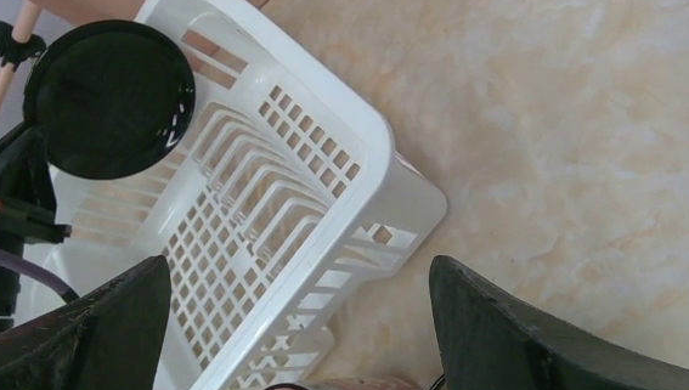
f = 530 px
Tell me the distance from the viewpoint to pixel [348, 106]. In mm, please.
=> Its depth is about 287 millimeters.
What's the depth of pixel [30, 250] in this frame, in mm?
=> Close to 508 millimeters.
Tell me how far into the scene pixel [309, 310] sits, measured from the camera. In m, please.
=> Estimated at 0.346 meters.
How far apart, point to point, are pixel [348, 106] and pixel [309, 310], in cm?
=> Around 14.0 centimeters, point to point.
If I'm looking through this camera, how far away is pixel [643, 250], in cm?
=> I'd estimate 32.2 centimeters.
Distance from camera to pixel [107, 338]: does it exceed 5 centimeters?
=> yes
